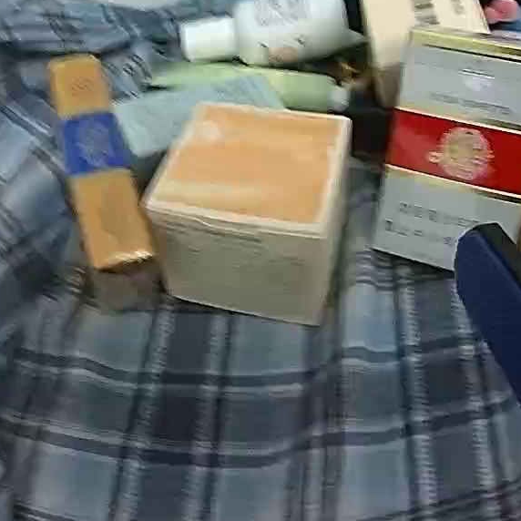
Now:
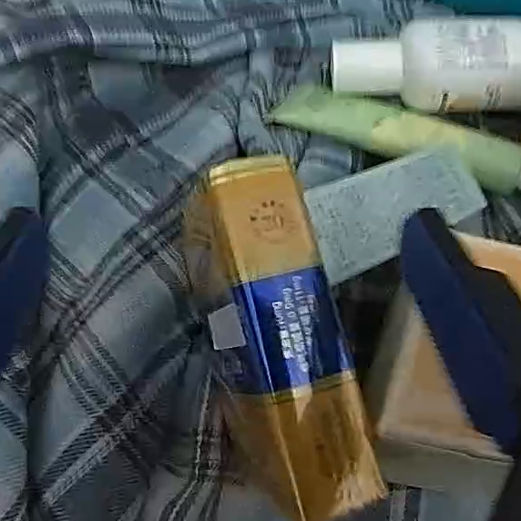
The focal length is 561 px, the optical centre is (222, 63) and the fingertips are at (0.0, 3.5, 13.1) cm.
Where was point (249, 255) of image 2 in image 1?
[66, 106]
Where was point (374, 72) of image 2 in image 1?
[216, 40]
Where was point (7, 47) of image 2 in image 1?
out of view
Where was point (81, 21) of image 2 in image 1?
[9, 29]
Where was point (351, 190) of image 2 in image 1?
[167, 99]
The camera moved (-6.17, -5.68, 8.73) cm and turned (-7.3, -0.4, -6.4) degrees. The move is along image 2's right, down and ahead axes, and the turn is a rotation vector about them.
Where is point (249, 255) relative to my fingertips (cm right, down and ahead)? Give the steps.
In image 1: (66, 106)
Lens distortion: small
With the camera's turn undone = (66, 106) rotated by (7.3, 0.4, 6.4) degrees = (70, 17)
Disparity in y = 17 - 255 = -238 px
Pixels from centre = 17 - 63 = -46 px
Depth = (focal length · move down - pixels from centre · move ahead) / disparity = (561 · (-5.68) - (-46) · 8.73) / (-238) = (-3186.48 - (-401.58)) / (-238) = -2784.9 / (-238) = 11.7 cm
Right of the camera ≈ 0.6 cm
Down from the camera ≈ 4.2 cm
From the fingertips = (right, down, depth) - fingertips = (0.6, 4.2, 11.7) - (0.0, 3.5, 13.1) = (0.6, 0.7, -1.4) cm
Between the fingers? yes
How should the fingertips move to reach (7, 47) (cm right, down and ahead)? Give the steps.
In image 1: out of view, so can't triangulate
Depth by eye ≈ 20.0 cm
Right of the camera ≈ -8.1 cm
Down from the camera ≈ -0.6 cm
From the fingertips = (right, down, depth) - fingertips = (-8.1, -0.6, 20.0) - (0.0, 3.5, 13.1) = (-8.1, -4.1, 6.9) cm
Between the fingers? no
